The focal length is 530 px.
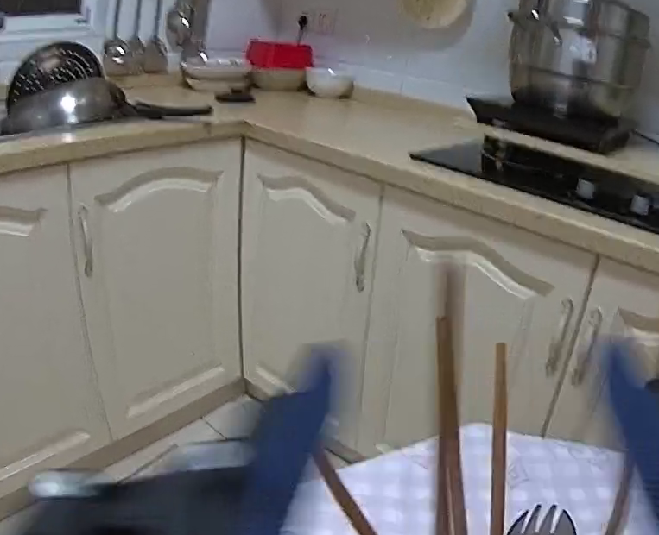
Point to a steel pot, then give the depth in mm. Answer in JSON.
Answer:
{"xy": [575, 62], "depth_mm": 839}

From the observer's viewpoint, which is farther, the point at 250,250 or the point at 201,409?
the point at 201,409

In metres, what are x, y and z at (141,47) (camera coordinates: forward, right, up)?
(1.444, -0.602, 0.628)

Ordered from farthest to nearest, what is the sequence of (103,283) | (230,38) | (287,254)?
(230,38)
(287,254)
(103,283)

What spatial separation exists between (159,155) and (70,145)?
0.693 ft

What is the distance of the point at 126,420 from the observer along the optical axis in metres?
1.206

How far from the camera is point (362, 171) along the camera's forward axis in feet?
3.195

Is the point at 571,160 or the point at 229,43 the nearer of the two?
the point at 571,160

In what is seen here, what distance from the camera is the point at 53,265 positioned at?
935 mm

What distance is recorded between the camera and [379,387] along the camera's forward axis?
3.660 feet

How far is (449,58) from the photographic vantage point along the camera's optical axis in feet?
4.574

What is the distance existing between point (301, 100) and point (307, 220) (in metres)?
0.548

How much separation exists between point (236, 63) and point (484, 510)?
4.900 ft

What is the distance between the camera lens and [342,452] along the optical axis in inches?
50.60

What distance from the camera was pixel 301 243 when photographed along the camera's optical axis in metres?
1.149

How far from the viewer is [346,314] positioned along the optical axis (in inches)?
43.92

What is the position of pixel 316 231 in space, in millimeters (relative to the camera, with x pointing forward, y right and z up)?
(1105, -27, 73)

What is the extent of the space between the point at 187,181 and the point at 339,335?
46.4 centimetres
